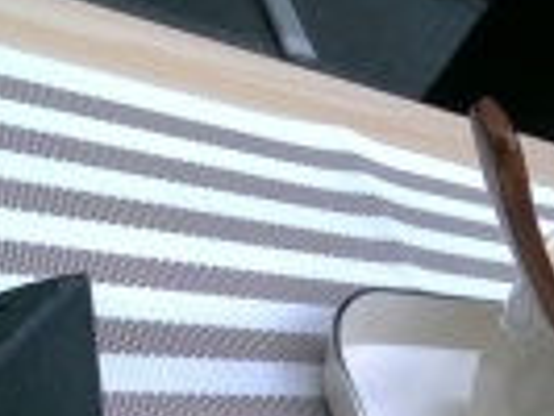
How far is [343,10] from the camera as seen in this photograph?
2262 mm

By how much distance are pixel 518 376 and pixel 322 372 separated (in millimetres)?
65

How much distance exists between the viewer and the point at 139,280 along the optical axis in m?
0.253

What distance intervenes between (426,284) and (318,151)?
0.068m

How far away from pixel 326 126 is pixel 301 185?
0.047 meters

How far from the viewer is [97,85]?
0.309 metres

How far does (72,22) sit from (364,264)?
0.430 ft

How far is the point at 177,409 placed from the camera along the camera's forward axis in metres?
0.227

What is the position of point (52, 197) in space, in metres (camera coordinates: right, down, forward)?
(-0.061, -0.002, 0.260)

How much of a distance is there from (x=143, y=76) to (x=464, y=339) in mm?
143

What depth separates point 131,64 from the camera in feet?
1.077

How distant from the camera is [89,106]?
0.981ft

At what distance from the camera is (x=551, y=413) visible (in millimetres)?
204

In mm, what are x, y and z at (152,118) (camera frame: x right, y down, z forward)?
(-40, -29, 311)

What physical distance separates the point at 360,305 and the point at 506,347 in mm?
51

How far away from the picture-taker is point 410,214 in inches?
13.76

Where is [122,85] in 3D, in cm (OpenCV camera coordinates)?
(-5.0, -4.1, 31.6)

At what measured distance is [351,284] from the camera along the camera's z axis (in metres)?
0.298

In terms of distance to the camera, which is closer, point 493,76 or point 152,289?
point 152,289
